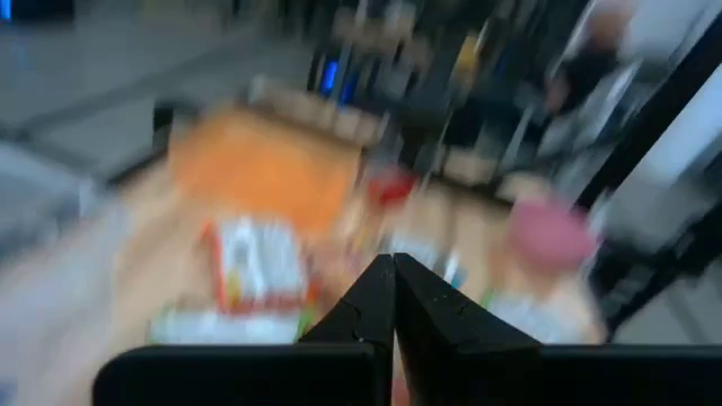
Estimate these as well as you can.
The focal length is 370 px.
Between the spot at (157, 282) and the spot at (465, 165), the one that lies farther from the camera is the spot at (465, 165).
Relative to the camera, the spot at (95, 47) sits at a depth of 110 inches.
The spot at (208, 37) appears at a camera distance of 143 inches.
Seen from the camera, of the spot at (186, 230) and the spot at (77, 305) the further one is the spot at (186, 230).
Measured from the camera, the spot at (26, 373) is 12 inches away.
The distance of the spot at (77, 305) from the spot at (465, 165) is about 28 inches.
